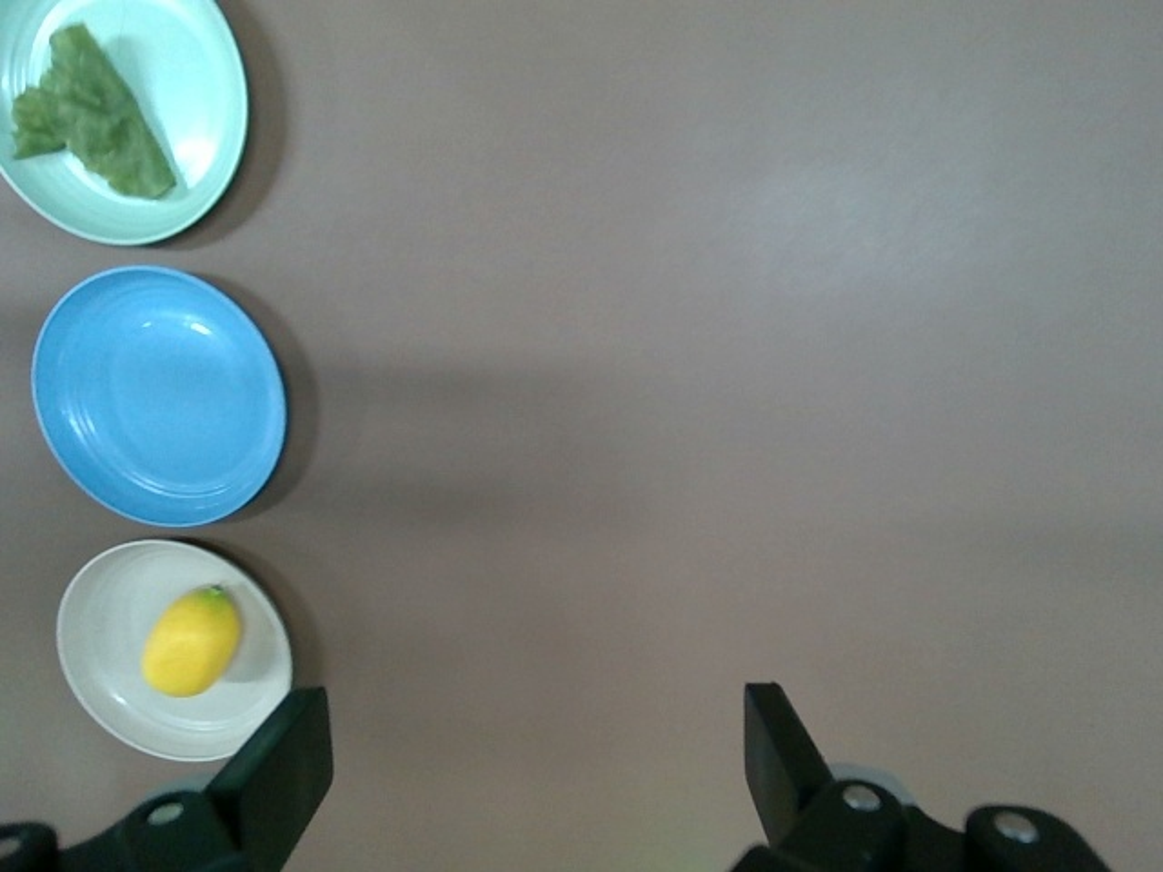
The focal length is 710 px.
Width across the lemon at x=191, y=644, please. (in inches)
2.3

